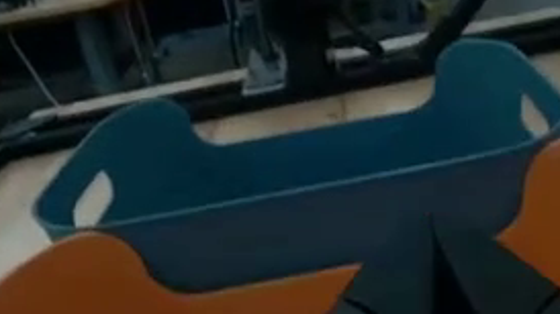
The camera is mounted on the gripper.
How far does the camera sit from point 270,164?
49.1 cm
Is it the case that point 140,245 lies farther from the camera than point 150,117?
No
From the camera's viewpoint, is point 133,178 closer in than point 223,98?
Yes
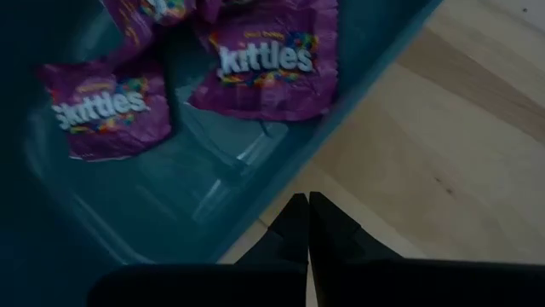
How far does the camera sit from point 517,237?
13.7 cm
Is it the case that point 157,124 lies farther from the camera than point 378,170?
Yes
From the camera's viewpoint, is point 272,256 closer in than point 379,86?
Yes
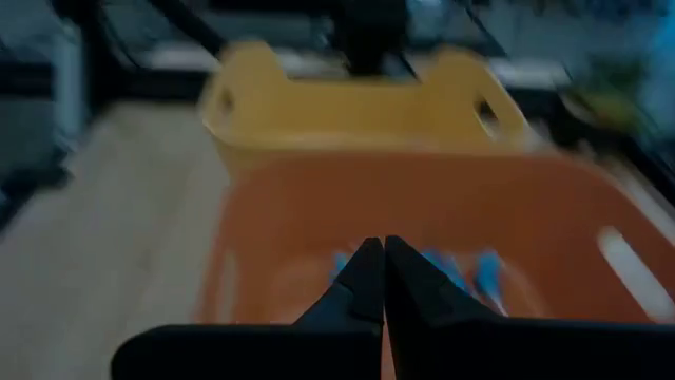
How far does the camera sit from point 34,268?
29.5 cm
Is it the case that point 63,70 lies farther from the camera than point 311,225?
Yes
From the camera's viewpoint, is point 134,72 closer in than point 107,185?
No
